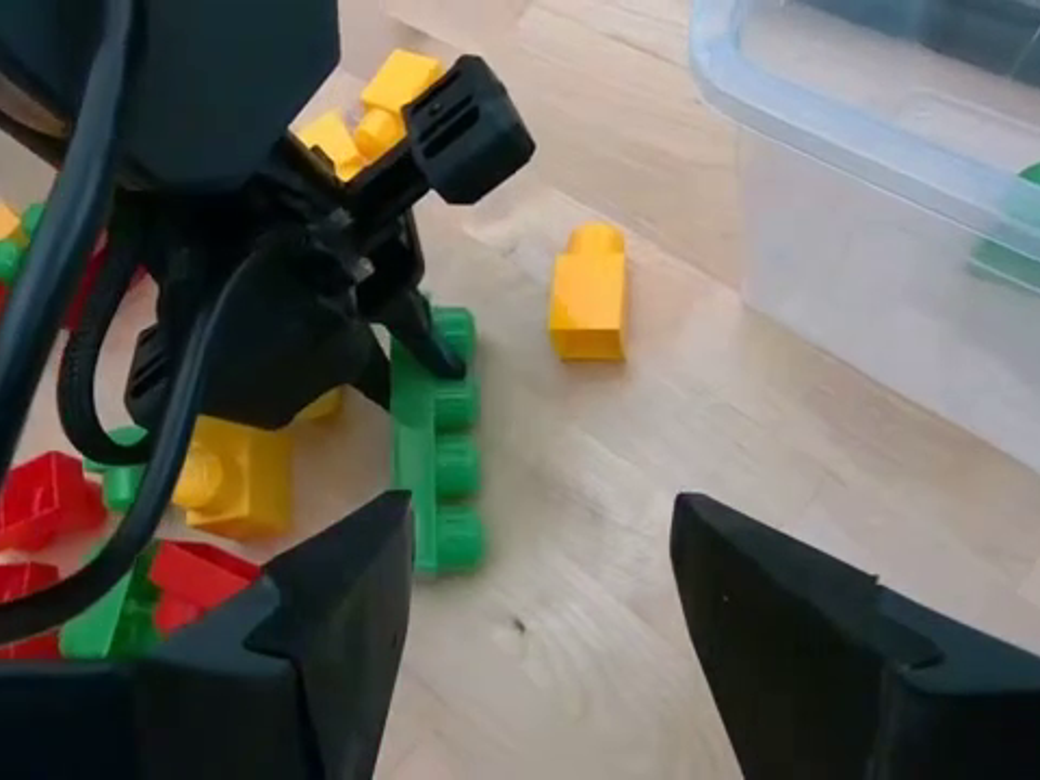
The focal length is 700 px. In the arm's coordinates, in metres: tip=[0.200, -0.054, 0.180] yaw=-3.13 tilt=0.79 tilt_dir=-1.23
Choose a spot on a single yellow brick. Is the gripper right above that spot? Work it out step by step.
Single yellow brick: at (590, 293)
Where the gripper would land: (661, 610)
Gap right in the picture ≈ -0.016 m
Gap up in the picture ≈ 0.129 m
Picture right, in the arm's axes = (cos(yaw), sin(yaw)) = (cos(-3.13), sin(-3.13)) = (-1.000, -0.012)
Picture up, in the arm's axes = (-sin(yaw), cos(yaw)) = (0.012, -1.000)
Move = gap right * picture right + gap up * picture up = -0.016 * (-1.000, -0.012) + 0.129 * (0.012, -1.000) = (0.018, -0.129) m
New position = tip + move = (0.200, -0.054) + (0.018, -0.129) = (0.218, -0.183) m
Distance to move = sqrt(0.018^2 + (-0.129)^2) = 0.130 m
Lined up (within 0.02 m)? 0.130 >= 0.02, so no
